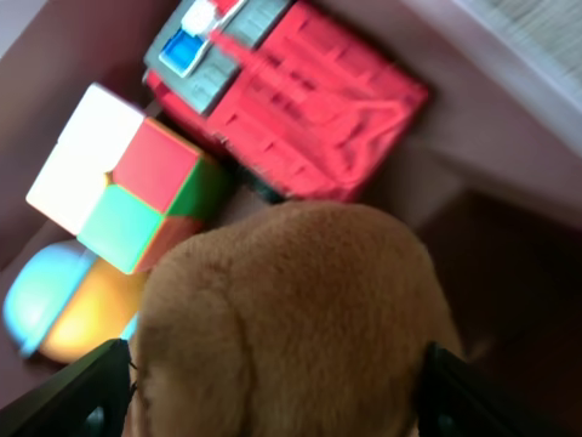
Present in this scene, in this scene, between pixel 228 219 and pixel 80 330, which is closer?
pixel 80 330

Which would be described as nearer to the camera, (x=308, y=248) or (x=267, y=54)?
(x=308, y=248)

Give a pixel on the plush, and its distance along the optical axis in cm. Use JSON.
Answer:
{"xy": [285, 279], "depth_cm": 8.7}

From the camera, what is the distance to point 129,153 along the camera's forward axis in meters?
0.137

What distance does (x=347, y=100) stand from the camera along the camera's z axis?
111 millimetres

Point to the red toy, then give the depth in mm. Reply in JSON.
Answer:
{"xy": [309, 111], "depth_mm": 112}

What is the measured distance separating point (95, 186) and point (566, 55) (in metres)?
0.200

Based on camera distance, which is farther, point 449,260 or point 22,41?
point 449,260

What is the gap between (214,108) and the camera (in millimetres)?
117

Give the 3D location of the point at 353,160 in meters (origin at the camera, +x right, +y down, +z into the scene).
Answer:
(0.017, -0.016, 0.111)

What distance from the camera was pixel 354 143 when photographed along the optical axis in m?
0.111

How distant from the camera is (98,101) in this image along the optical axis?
0.138 m

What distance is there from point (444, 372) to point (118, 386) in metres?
0.072

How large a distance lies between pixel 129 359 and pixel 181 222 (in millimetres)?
65

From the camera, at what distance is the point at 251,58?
0.370ft

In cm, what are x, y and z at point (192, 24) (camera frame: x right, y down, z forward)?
(-2.8, -5.6, 11.2)

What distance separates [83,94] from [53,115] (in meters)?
0.014

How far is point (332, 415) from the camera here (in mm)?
79

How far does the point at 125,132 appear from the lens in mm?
137
